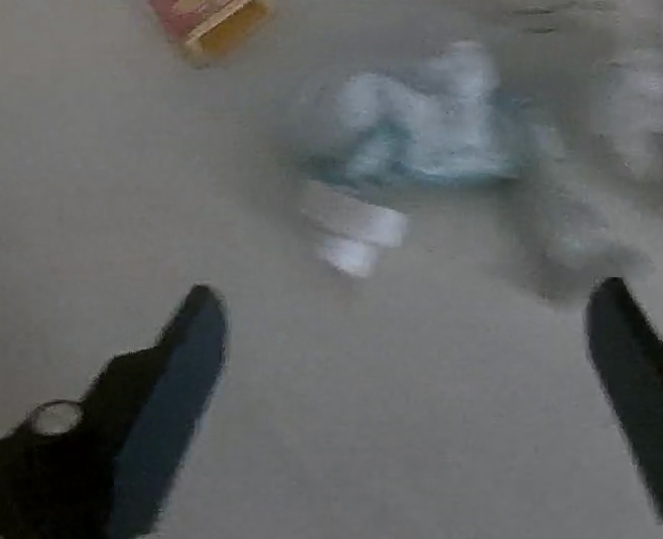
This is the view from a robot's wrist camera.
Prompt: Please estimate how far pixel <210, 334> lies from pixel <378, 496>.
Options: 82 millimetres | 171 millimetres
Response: 82 millimetres

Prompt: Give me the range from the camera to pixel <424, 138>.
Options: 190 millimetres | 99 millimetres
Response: 190 millimetres

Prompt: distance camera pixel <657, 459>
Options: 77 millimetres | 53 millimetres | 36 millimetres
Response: 77 millimetres

